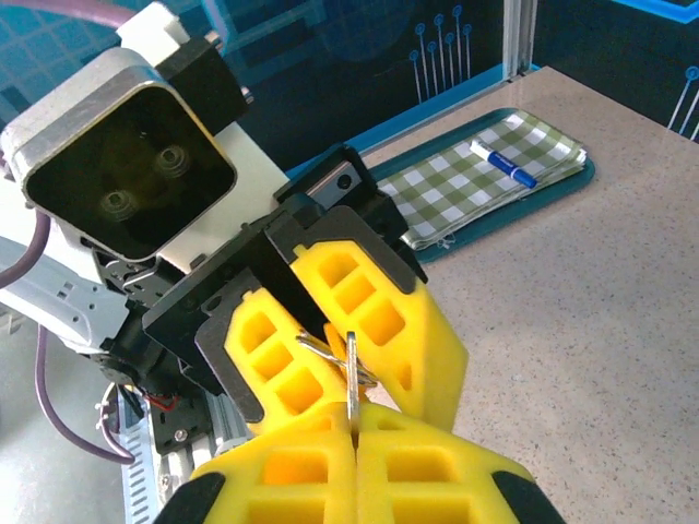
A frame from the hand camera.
The distance between the lens and the surface at x=289, y=379 is 4.4 inches.
Looking through the camera, the surface at x=435, y=62 is about 30.9 inches away.
The range from the camera to the surface at x=249, y=85 is 26.5 inches.
The camera is separated from the surface at x=179, y=97 by 4.1 inches.
The real-world distance between the surface at x=23, y=49 and the surface at x=249, y=85 is approximately 11.3 inches.
